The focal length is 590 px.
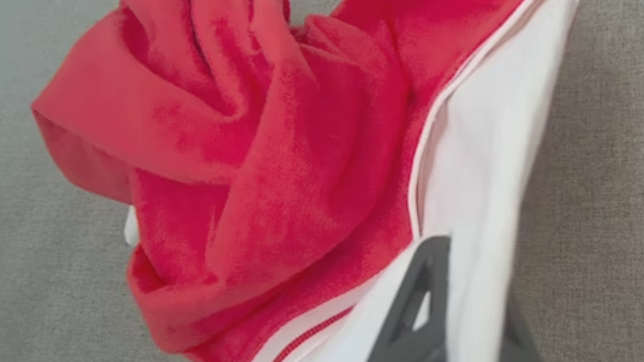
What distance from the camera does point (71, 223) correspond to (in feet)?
1.081

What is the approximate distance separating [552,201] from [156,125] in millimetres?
122

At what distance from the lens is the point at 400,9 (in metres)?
0.193

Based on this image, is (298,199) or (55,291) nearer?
(298,199)

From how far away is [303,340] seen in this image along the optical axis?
157mm

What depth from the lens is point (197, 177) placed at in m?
0.165

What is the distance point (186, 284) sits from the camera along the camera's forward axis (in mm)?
169

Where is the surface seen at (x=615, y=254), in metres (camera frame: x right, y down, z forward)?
(0.091, 0.023, 0.170)

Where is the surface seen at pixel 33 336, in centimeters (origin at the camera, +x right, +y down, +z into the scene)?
(-13.2, 7.3, 31.4)

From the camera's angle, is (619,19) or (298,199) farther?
(619,19)

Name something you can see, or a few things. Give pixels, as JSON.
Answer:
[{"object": "garment", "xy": [257, 122]}]

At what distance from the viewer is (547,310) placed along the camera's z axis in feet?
0.576

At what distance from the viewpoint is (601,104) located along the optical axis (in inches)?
7.61

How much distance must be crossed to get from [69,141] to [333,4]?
0.484 ft

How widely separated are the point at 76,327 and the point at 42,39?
24.6cm

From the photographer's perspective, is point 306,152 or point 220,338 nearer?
point 306,152

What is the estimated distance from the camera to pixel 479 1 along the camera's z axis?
6.87 inches

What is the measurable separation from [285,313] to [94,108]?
0.267ft
